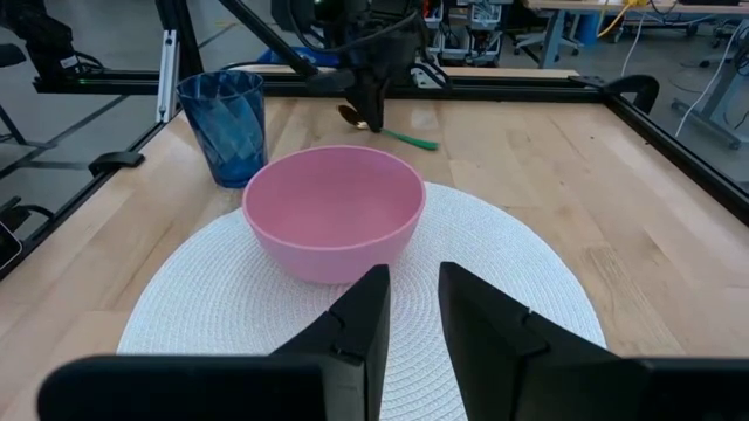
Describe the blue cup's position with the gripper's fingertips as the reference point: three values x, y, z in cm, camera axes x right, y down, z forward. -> -16.6, -7.9, 31.2
